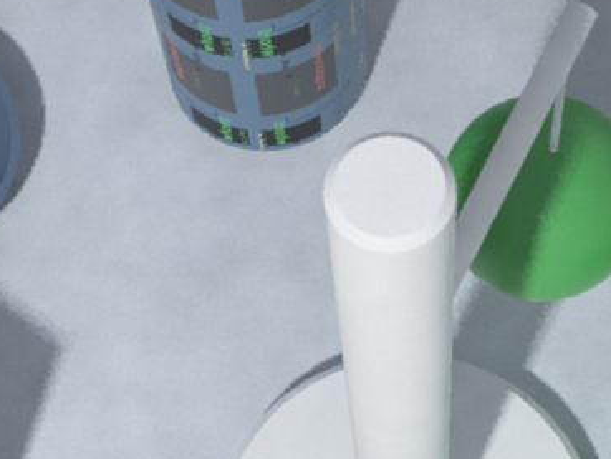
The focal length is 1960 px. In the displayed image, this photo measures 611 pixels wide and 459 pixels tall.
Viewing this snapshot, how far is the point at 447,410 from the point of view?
1.508ft

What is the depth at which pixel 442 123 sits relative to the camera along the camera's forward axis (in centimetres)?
64.6

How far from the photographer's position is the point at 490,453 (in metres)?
0.585

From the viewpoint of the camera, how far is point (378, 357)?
0.405 metres

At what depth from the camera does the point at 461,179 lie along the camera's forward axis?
20.42 inches

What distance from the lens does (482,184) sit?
0.448 meters
